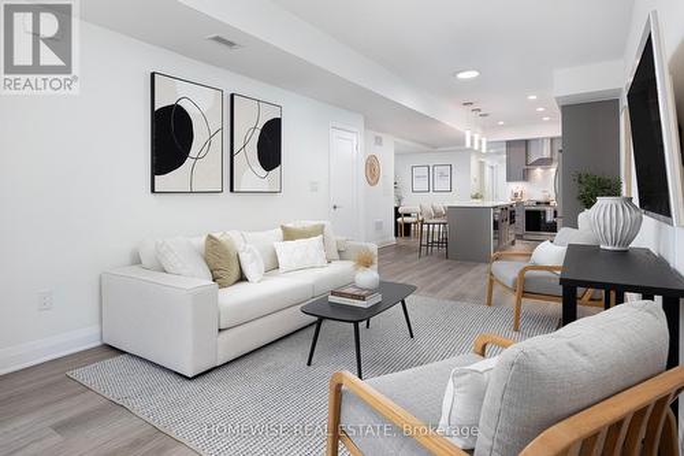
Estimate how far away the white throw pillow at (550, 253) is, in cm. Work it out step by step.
Endpoints: (532, 253), (565, 253)
True span ~ 27.3 cm
Apparent span = 565 - 532 = 33 px
Focal length ~ 400 px
Distance = focal length * true span / apparent span = 400 * 27.3 / 33 = 330.9 cm
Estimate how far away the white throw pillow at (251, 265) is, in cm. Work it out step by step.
Endpoints: (245, 242), (257, 282)
True span ~ 32.9 cm
Apparent span = sqrt((257 - 245)**2 + (282 - 242)**2) = 42 px
Distance = focal length * true span / apparent span = 400 * 32.9 / 42 = 313.3 cm
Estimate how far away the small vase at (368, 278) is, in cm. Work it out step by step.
Endpoints: (353, 279), (379, 279)
True span ~ 18.4 cm
Apparent span = 379 - 353 = 26 px
Distance = focal length * true span / apparent span = 400 * 18.4 / 26 = 283.1 cm
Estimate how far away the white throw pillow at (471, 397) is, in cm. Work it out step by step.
Endpoints: (486, 357), (462, 449)
True span ~ 23.5 cm
Apparent span = sqrt((486 - 462)**2 + (449 - 357)**2) = 95 px
Distance = focal length * true span / apparent span = 400 * 23.5 / 95 = 98.9 cm
